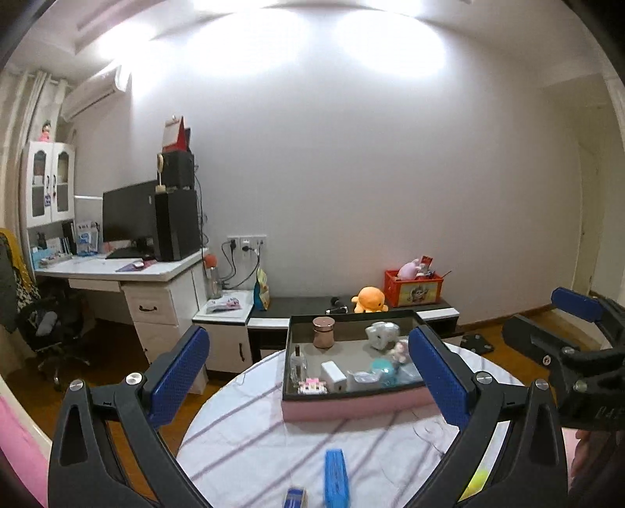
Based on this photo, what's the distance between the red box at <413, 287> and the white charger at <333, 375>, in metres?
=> About 1.089 metres apart.
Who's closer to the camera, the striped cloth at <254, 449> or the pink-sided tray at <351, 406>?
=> That would be the striped cloth.
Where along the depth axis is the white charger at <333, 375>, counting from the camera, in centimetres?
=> Somewhere near 32.6 centimetres.
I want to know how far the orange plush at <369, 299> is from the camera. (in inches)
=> 46.9 inches from the camera.
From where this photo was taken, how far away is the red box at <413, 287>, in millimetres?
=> Maybe 1257 millimetres.
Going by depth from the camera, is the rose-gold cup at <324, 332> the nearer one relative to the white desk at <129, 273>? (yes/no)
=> Yes
